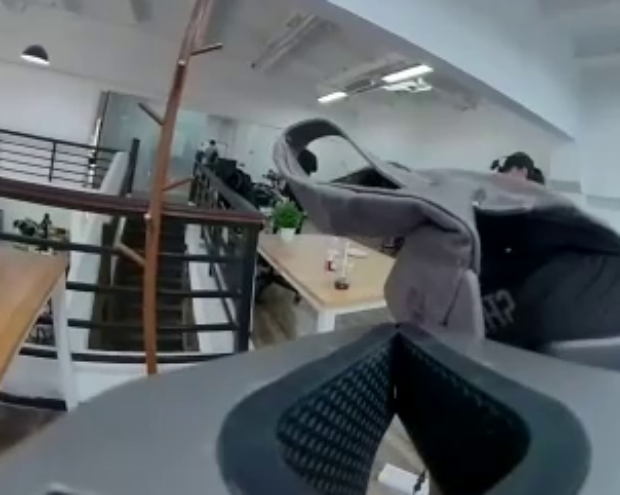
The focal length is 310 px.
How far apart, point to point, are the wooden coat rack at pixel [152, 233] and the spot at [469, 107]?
4.59 meters.
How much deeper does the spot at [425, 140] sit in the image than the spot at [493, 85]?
2.89 meters.
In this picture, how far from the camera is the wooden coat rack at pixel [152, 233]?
0.84 meters.
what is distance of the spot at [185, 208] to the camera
1.39 meters.
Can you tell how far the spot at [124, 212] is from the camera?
1.28 meters.
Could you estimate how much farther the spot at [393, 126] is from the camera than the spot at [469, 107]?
1.38 meters.
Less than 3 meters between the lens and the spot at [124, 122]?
No.
